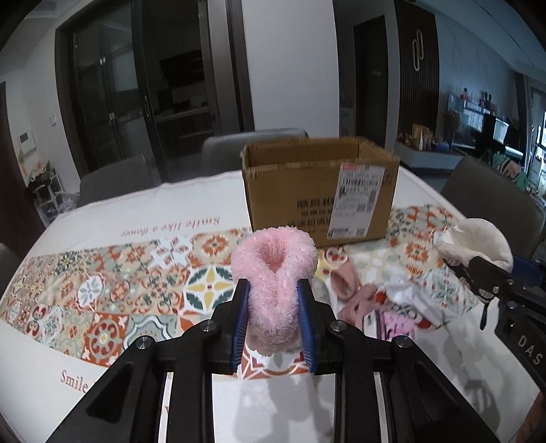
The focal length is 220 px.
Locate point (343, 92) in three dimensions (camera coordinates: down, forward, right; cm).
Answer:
(-221.3, 310.3, 119.3)

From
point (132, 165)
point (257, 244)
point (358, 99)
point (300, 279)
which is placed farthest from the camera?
point (358, 99)

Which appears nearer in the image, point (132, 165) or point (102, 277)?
point (102, 277)

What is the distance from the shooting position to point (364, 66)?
7.944 feet

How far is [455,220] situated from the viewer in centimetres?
38.7

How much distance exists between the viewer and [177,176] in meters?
2.632

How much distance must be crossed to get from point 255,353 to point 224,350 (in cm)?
19.4

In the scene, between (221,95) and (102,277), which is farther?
(221,95)

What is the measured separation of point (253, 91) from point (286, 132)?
0.764 metres

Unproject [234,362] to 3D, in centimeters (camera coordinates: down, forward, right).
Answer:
(4.8, 6.2, -1.3)

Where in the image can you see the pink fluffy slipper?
(274,273)

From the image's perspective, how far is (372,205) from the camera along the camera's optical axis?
0.316 metres

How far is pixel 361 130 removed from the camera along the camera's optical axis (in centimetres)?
309.4

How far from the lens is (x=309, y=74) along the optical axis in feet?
3.781

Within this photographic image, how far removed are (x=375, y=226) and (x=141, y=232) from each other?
501 millimetres

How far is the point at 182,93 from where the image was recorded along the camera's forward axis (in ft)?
9.501

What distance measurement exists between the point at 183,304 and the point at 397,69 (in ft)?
9.315

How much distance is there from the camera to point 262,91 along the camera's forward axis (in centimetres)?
120.2
